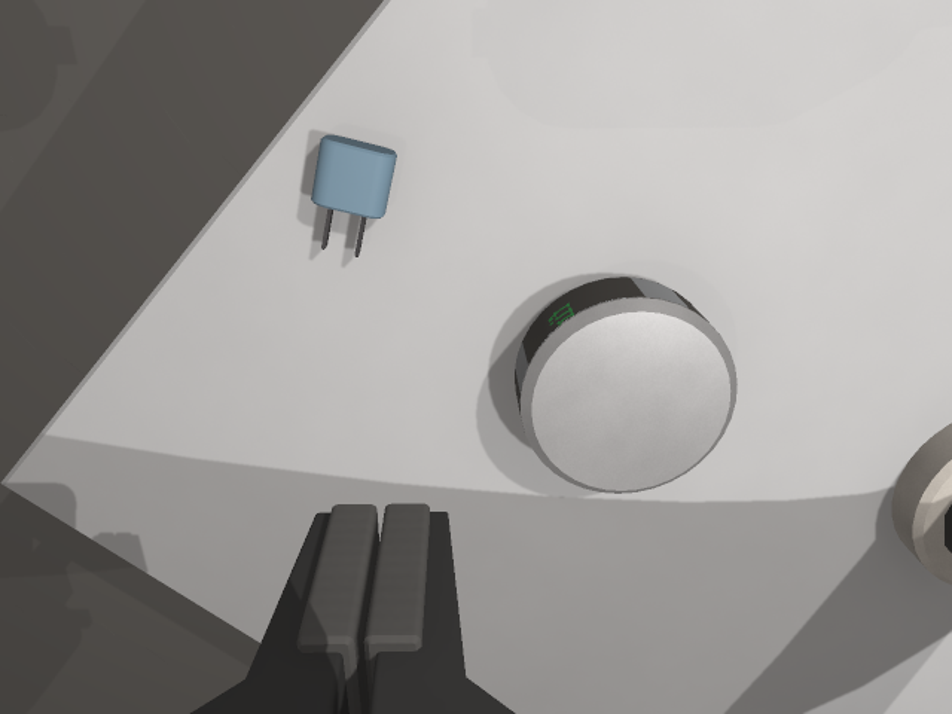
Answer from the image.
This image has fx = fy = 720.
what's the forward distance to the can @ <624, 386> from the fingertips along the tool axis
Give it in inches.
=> 6.8 inches
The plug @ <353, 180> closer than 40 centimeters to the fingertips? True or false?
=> True
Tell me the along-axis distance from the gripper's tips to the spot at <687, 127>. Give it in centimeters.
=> 21.3 centimeters
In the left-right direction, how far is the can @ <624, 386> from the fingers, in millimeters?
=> Right 70 millimeters
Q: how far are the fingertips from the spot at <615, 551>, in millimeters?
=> 280 millimeters
